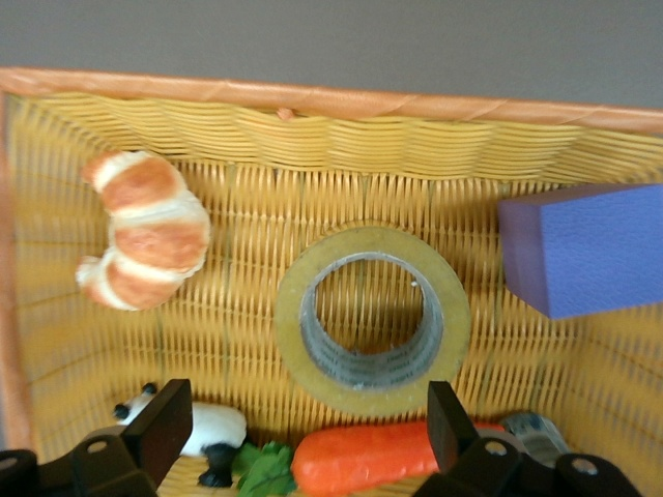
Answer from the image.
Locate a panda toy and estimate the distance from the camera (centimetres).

<202, 429>, 26.2 cm

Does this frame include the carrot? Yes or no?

Yes

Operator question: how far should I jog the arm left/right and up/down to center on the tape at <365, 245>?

Right 2.7 cm, then up 6.1 cm

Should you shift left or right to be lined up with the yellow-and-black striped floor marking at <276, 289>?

Not in the image

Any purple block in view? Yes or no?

Yes

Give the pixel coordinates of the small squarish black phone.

Not in view

